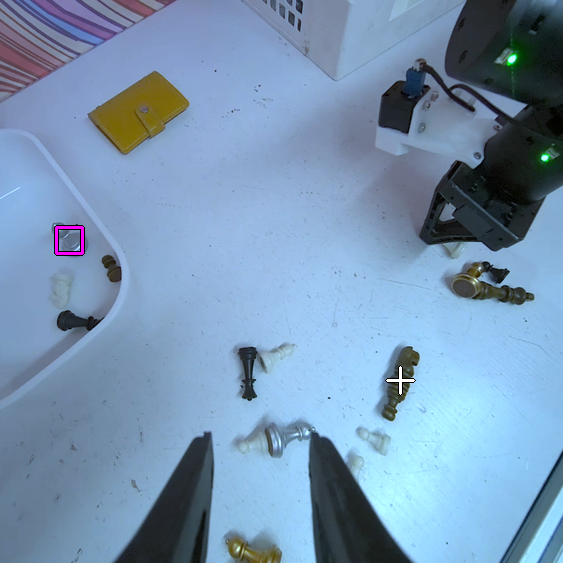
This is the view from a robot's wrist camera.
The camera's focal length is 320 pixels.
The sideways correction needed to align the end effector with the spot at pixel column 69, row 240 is 19.5 cm to the left.
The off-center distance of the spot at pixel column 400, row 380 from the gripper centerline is 12.4 cm to the right.
